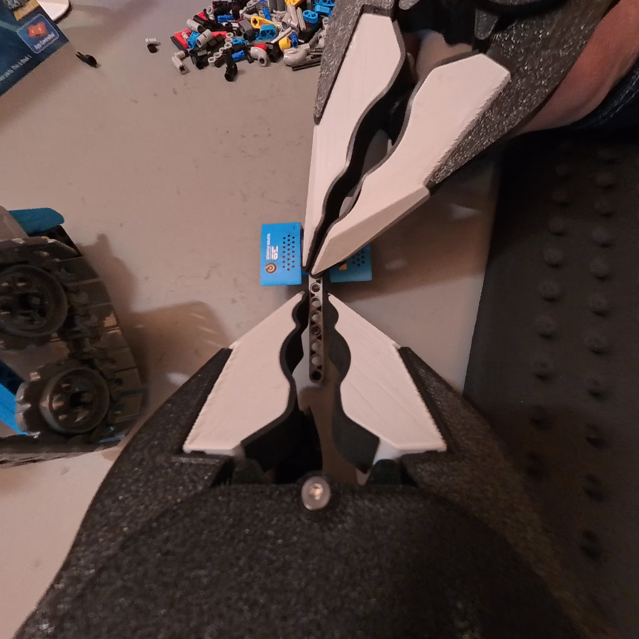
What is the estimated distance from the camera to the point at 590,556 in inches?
4.20

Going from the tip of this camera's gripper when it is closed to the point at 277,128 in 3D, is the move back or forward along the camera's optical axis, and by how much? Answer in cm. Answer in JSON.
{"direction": "forward", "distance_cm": 6.7}

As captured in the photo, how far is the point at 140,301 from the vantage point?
176 mm

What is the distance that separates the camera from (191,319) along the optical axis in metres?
0.170

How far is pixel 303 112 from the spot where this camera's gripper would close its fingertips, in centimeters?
17.6

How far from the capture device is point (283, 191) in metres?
0.199

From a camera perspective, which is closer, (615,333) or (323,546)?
(323,546)

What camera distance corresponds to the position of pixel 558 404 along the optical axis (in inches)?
4.94

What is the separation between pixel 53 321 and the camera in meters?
0.122

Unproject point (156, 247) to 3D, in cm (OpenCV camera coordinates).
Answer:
(-11.5, -5.0, 18.9)

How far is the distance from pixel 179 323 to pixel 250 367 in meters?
0.108

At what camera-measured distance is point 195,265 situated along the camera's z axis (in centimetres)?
18.3

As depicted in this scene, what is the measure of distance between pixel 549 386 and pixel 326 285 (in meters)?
0.127

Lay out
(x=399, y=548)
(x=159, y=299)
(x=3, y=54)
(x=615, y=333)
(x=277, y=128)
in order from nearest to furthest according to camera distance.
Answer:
(x=399, y=548) → (x=615, y=333) → (x=159, y=299) → (x=277, y=128) → (x=3, y=54)

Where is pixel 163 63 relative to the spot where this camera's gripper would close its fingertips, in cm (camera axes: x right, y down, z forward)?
(-14.8, -22.9, 10.2)

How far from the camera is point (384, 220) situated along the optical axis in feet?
0.385

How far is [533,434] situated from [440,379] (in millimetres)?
80

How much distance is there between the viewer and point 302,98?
230 mm

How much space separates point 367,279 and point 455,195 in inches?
3.93

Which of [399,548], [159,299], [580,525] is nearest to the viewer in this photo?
[399,548]

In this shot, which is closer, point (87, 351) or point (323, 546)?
point (323, 546)

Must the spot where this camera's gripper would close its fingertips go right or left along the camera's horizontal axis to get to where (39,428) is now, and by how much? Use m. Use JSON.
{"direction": "left", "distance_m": 0.116}

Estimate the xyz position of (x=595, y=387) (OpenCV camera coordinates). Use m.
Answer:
(0.131, 0.032, 0.127)

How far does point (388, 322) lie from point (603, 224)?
0.134 m

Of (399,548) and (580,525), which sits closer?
(399,548)

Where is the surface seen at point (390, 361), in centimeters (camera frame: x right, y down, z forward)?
(2.3, 1.4, 8.8)

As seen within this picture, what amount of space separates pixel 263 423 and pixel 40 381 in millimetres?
115
